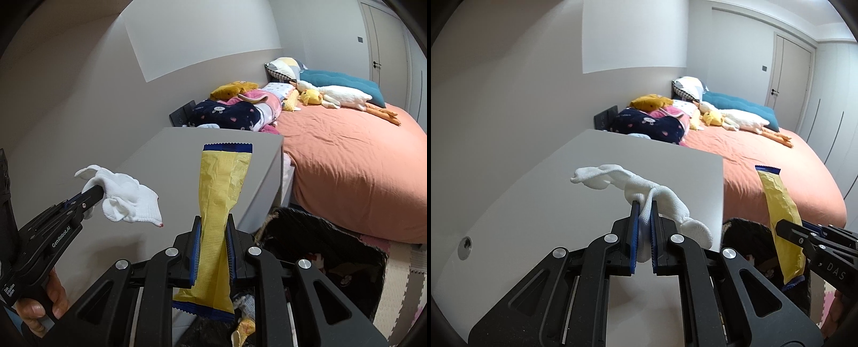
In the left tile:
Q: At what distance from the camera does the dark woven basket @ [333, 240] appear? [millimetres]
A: It's about 261 millimetres away.
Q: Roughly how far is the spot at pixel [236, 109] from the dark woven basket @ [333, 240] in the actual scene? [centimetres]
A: ~56.6 centimetres
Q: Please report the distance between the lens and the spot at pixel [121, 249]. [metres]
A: It's 0.273 metres away.
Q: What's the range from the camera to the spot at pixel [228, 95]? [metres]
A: Somewhere near 0.765 metres.
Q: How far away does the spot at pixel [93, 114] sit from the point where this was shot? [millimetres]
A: About 411 millimetres.
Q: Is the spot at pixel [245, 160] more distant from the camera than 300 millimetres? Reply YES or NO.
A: NO
